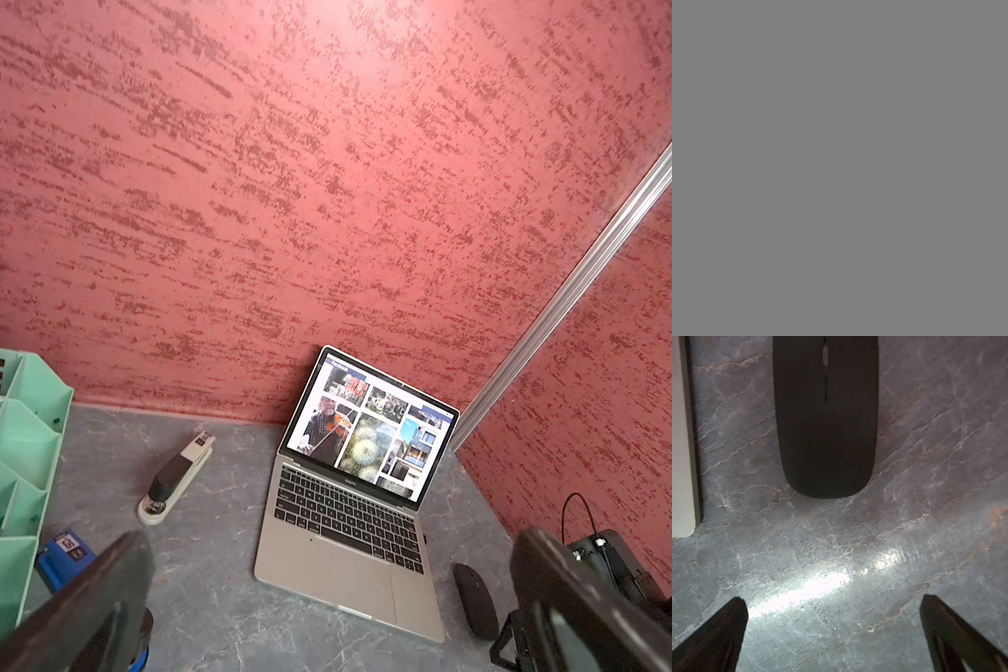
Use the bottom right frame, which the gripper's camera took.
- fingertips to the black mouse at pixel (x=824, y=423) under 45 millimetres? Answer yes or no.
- No.
